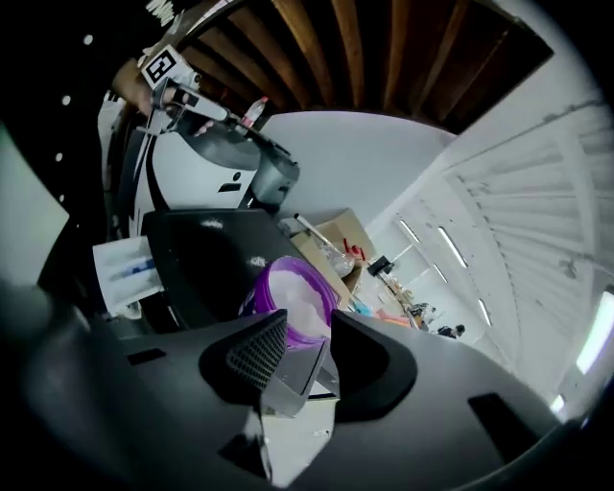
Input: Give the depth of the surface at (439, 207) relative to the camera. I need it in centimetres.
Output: 236.4
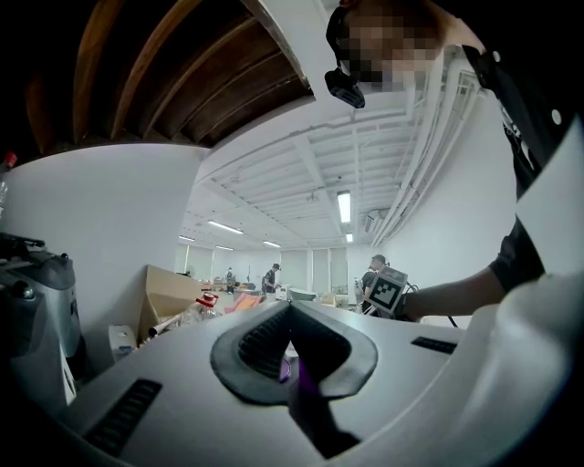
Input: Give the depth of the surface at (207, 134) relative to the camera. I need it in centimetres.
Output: 119.9
